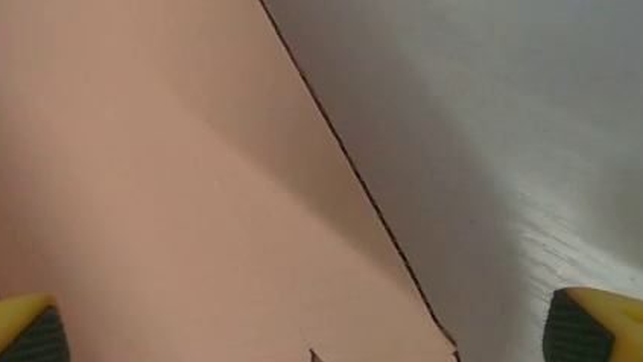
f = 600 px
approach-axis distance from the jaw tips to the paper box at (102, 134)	76 mm
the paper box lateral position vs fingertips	57 mm left
